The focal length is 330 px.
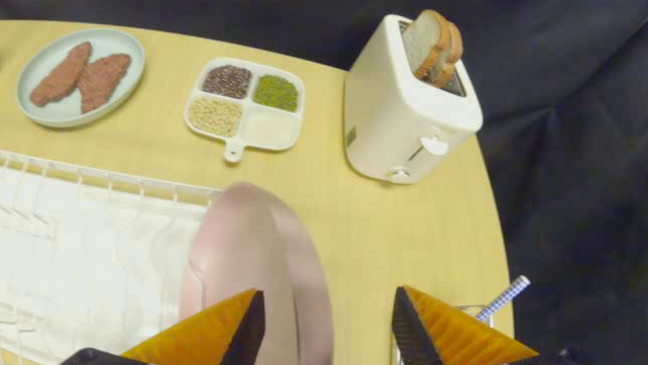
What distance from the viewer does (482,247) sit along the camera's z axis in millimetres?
450

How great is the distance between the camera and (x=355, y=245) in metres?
0.404

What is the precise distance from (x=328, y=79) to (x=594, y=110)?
697 millimetres

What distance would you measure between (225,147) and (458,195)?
36.3cm

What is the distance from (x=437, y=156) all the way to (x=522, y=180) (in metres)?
0.642

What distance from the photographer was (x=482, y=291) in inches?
16.13

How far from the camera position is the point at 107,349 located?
0.231 m

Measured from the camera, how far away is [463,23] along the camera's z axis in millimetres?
535

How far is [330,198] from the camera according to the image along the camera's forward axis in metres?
0.427

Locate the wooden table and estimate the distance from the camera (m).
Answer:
(383,232), 0.424 m

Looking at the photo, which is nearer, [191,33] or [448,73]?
[448,73]

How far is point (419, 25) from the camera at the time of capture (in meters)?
0.363

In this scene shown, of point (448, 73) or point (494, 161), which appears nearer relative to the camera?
point (448, 73)

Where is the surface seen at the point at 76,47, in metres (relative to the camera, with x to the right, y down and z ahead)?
(-0.431, -0.259, 0.384)

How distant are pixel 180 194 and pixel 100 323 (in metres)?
0.195

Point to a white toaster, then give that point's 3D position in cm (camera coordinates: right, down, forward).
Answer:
(408,111), at (9.2, -8.8, 33.8)

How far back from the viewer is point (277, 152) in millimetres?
431

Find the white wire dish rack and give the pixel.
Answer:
[80, 173]

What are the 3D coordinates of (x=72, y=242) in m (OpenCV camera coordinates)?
(-0.279, 0.079, 0.272)

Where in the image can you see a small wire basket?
[473,309]

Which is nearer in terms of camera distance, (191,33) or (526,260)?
(191,33)

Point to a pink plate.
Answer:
(252, 252)
